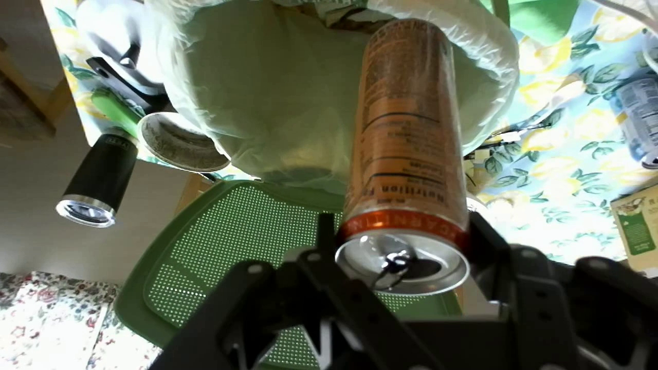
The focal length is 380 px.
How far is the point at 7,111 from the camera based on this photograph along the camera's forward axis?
116.7 cm

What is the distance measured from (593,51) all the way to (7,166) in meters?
1.776

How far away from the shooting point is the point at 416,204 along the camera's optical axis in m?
0.136

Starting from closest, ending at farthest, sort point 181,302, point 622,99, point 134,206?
point 181,302 < point 622,99 < point 134,206

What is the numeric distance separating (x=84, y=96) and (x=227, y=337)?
711mm

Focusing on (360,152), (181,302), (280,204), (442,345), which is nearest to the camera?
(442,345)

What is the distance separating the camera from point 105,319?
1.216 metres

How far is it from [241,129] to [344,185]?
0.372ft

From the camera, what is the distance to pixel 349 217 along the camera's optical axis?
145 mm

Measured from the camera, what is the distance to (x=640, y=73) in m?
0.495

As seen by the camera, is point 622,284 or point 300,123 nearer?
point 622,284

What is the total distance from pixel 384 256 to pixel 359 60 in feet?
1.050

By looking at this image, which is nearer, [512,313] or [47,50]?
[512,313]

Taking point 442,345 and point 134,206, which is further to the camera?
point 134,206

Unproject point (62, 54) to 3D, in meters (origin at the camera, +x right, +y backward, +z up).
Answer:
(-0.409, -0.574, 0.203)

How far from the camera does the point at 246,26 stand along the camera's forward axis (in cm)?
37.8

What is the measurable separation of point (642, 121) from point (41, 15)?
1759mm

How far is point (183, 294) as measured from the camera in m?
0.294

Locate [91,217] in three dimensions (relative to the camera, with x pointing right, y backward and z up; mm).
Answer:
(-422, -664, -52)

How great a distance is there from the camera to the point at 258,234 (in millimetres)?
351

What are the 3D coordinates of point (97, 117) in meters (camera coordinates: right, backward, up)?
(-0.423, -0.684, 0.128)

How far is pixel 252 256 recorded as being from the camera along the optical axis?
1.099 ft

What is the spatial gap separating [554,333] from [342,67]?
1.227 ft
